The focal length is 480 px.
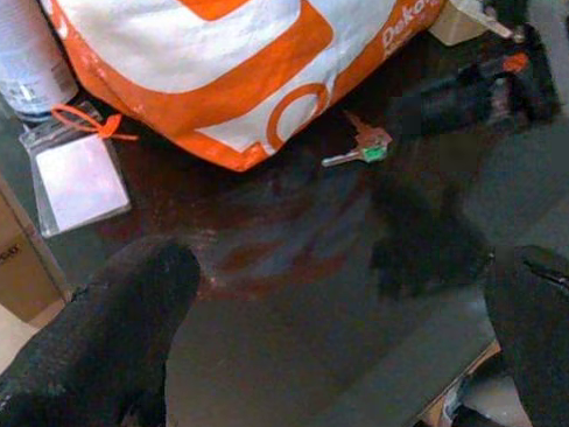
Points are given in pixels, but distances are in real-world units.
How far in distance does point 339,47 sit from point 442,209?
0.137 meters

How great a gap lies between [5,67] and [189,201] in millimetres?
163

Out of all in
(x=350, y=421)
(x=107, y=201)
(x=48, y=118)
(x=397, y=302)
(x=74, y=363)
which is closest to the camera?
(x=74, y=363)

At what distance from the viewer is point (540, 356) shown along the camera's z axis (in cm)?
7.8

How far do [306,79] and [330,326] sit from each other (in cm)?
16.6

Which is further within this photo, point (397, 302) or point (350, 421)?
point (397, 302)

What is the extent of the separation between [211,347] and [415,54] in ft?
1.046

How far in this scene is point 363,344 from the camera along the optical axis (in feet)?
0.950

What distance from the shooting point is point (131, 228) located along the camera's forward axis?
1.101 feet

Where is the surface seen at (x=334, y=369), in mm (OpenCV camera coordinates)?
(30, 94, 281)

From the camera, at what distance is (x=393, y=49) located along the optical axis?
382 mm

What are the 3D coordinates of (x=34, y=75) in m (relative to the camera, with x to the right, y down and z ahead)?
(-0.185, -0.102, 0.355)

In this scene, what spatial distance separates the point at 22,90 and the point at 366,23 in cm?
26.0

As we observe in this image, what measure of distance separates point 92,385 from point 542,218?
0.352 metres

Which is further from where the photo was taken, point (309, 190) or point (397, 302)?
point (309, 190)

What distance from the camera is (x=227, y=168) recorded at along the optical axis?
0.347 metres

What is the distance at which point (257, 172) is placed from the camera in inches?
14.31

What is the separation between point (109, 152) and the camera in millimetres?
368

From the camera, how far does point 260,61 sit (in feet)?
0.968

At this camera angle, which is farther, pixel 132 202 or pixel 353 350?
pixel 132 202

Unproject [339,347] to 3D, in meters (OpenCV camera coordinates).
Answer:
(0.034, 0.083, 0.289)

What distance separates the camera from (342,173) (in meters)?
0.364

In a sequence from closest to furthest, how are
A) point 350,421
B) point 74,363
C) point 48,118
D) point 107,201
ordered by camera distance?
point 74,363
point 350,421
point 107,201
point 48,118
